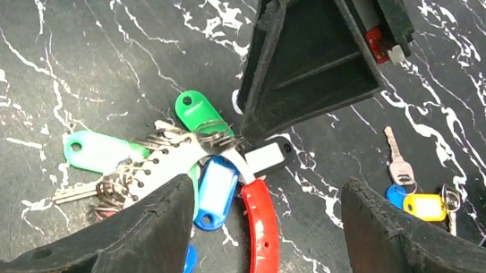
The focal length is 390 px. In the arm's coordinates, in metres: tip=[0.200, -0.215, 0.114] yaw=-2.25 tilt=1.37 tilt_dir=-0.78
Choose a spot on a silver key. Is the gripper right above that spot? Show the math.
Silver key: at (401, 171)
Where the gripper would land: (194, 235)
Error right in the image ≈ 0.168 m
Error up in the image ≈ 0.067 m
Image right, in the arm's axes = (cos(yaw), sin(yaw)) = (cos(-2.25), sin(-2.25)) = (-0.628, -0.778)
Image up, in the arm's axes = (-sin(yaw), cos(yaw)) = (0.778, -0.628)
Move = error right * image right + error up * image up = 0.168 * (-0.628, -0.778) + 0.067 * (0.778, -0.628) = (-0.053, -0.173) m
Target = tip + move = (0.200, -0.215) + (-0.053, -0.173) = (0.147, -0.388) m
Length of the move = sqrt((-0.053)^2 + (-0.173)^2) = 0.181 m
Lined up (within 0.02 m)? 0.181 >= 0.02, so no
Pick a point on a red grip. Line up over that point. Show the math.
Red grip: at (256, 196)
Where the gripper would land: (194, 235)
Error right in the image ≈ 0.034 m
Error up in the image ≈ 0.025 m
Image right, in the arm's axes = (cos(yaw), sin(yaw)) = (cos(-2.25), sin(-2.25)) = (-0.628, -0.778)
Image up, in the arm's axes = (-sin(yaw), cos(yaw)) = (0.778, -0.628)
Move = error right * image right + error up * image up = 0.034 * (-0.628, -0.778) + 0.025 * (0.778, -0.628) = (-0.002, -0.042) m
Target = tip + move = (0.200, -0.215) + (-0.002, -0.042) = (0.198, -0.257) m
Length of the move = sqrt((-0.002)^2 + (-0.042)^2) = 0.042 m
Lined up already (within 0.02 m)? 0.042 >= 0.02, so no
